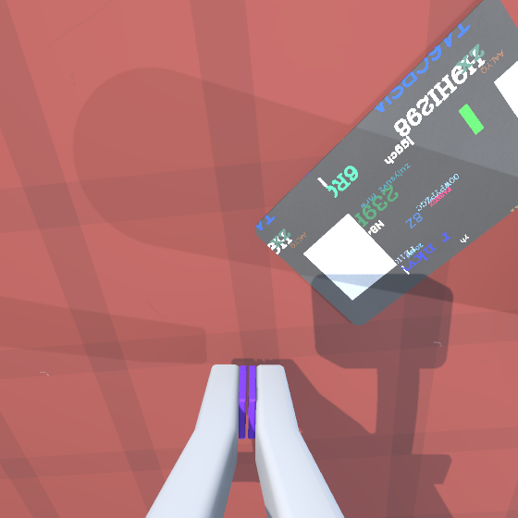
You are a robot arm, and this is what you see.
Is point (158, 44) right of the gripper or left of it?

left

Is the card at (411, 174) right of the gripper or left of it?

right

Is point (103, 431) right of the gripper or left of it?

left

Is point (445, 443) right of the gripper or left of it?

right

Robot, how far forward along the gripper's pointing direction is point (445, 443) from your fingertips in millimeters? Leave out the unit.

13

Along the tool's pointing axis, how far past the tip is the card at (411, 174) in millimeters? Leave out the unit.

13

